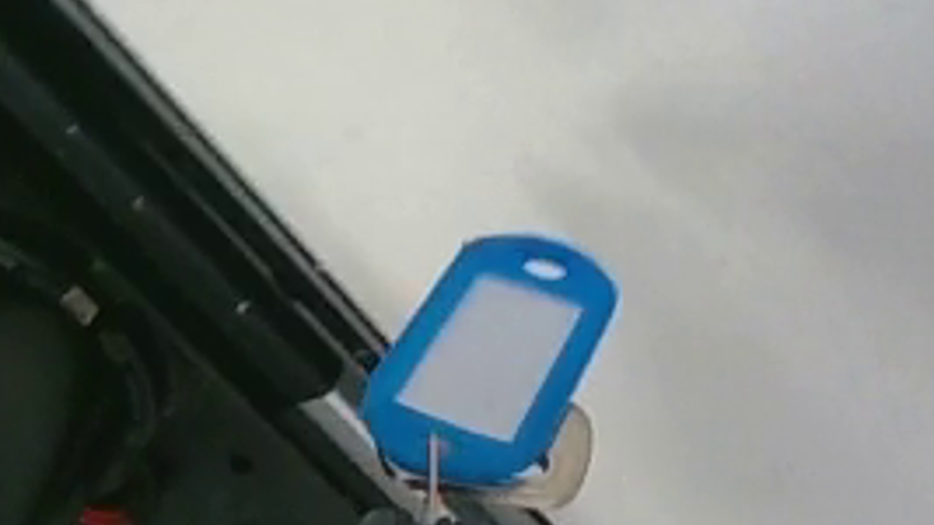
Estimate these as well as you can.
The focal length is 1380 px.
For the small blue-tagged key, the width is 21mm.
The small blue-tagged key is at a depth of 157mm.
